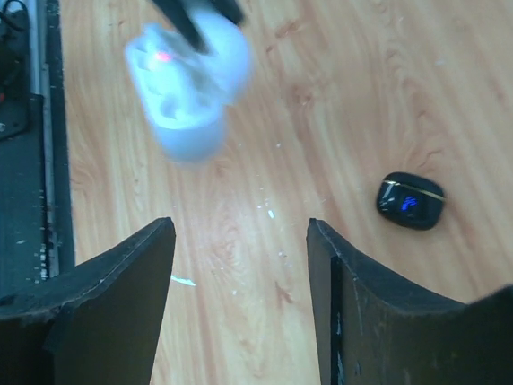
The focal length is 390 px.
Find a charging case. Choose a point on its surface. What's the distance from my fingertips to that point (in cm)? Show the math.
Where the fingertips would meet: at (236, 229), depth: about 14.9 cm
Charging case: at (190, 82), depth: about 12.1 cm
Forward = object depth - fingertip depth = 12.1 - 14.9 = -2.8 cm
Right of the fingertips: about -1.3 cm
Down from the fingertips: about -5.0 cm
Distance = sqrt(forward^2 + right^2 + down^2) = sqrt((-2.8)^2 + (-1.3)^2 + (-5.0)^2) = 5.9 cm
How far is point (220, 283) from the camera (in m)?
0.356
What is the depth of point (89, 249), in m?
0.400
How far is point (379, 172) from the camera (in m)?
0.353
